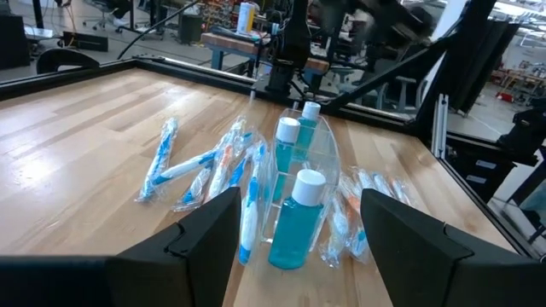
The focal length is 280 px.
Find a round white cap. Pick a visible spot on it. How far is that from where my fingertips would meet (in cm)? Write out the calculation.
Where the fingertips would meet: at (300, 204), depth ≈ 11.0 cm
Round white cap: at (305, 192), depth ≈ 21.7 cm
Ahead = object depth - fingertip depth = 21.7 - 11.0 = 10.7 cm
Right of the fingertips ≈ 1.4 cm
Down from the fingertips ≈ 1.0 cm
Distance = √(ahead² + right² + down²) = √(10.7² + 1.4² + 1.0²) = 10.8 cm
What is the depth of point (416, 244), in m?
0.07
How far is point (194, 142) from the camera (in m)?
0.42
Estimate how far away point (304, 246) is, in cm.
24.2
